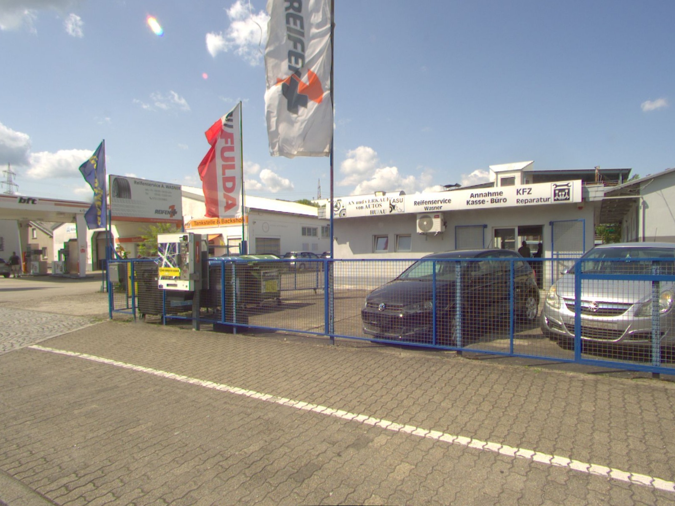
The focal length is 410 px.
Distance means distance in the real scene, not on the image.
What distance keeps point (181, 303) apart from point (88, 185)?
1136cm

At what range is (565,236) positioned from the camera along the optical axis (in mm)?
12786

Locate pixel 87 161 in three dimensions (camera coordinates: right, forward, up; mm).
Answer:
(-10376, 17559, 3674)

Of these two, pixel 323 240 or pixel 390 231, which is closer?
pixel 390 231

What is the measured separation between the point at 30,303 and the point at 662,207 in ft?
112

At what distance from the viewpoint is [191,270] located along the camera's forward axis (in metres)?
7.58

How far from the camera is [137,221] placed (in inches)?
399

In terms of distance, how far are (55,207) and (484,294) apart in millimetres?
29667

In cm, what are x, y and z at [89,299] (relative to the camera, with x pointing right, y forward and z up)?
(-846, 1433, -152)

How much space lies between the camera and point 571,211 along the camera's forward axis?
41.6 ft

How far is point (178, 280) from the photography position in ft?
25.5

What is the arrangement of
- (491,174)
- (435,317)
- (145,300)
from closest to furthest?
(435,317)
(145,300)
(491,174)

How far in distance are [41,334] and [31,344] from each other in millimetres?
828

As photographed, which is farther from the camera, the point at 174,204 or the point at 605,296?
the point at 174,204

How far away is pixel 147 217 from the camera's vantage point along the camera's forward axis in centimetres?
1033

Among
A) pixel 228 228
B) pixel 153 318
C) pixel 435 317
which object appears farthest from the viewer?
pixel 228 228

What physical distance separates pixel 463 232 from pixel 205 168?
8.91 m

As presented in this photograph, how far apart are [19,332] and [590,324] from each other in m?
9.68

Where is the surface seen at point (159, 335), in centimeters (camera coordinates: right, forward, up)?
(-311, 729, -138)

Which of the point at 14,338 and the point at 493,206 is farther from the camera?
the point at 493,206

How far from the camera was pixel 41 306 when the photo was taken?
12222 millimetres

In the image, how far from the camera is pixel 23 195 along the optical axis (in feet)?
83.5

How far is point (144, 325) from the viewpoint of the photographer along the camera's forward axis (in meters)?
8.48
